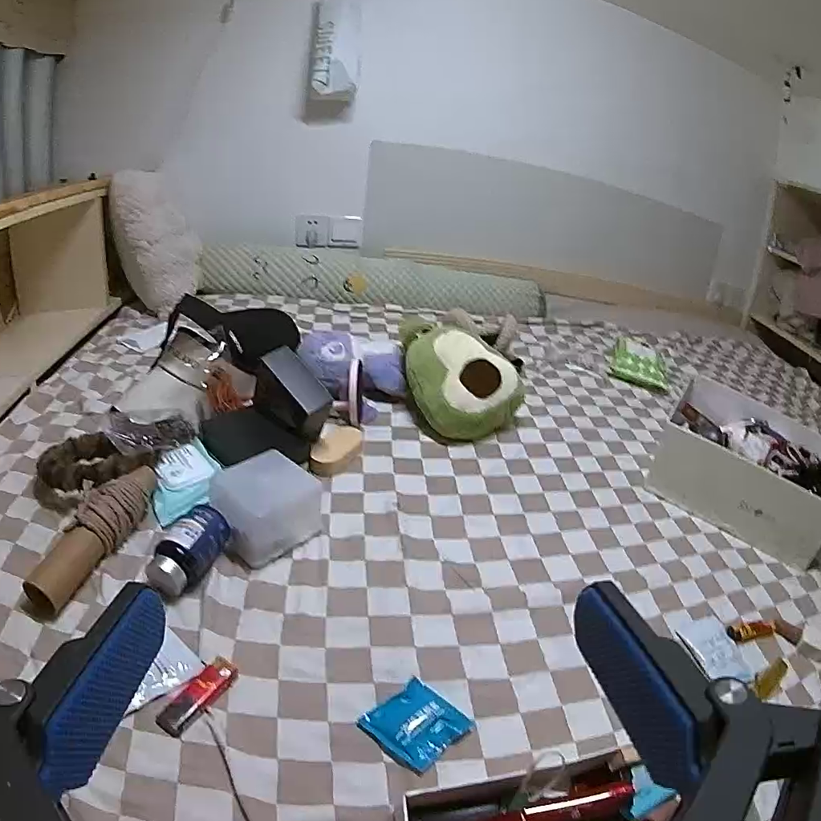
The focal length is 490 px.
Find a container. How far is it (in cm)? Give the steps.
Location: (270, 502)
Edge pixels: (250, 458), (289, 549)
Size in the image = sqrt((289 - 250)**2 + (549 - 458)**2) = 99 px
Actual size ~ 10.4 cm
Distance = focal length * actual size / size in the image = 490 * 10.4 / 99 = 51.5 cm
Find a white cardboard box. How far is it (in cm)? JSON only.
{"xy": [692, 473], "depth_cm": 58.4}
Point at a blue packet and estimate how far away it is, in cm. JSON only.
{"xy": [416, 723], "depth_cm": 33.3}
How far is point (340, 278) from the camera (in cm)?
116.7
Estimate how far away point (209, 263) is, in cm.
112.5
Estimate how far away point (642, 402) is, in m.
0.88
